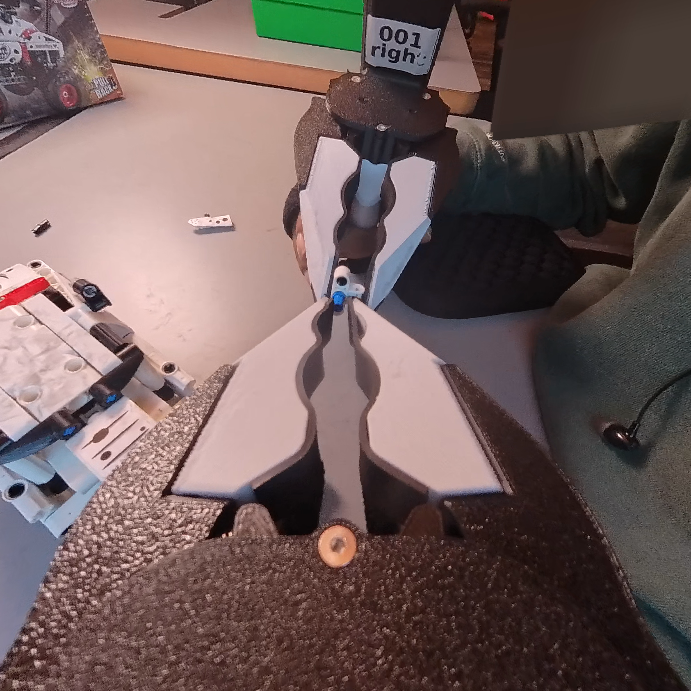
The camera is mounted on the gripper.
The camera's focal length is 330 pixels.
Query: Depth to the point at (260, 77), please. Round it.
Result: 53 cm or so.
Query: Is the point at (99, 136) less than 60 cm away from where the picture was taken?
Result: yep
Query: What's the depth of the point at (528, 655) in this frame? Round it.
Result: It's roughly 4 cm from the lens.
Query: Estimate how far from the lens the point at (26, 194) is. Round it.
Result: It's about 32 cm away.
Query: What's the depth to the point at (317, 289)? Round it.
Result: Roughly 16 cm from the viewpoint.
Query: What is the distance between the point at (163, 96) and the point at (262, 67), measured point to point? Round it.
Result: It comes to 16 cm.
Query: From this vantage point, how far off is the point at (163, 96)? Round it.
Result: It's 48 cm away.
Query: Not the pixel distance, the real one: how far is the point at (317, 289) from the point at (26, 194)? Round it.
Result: roughly 37 cm
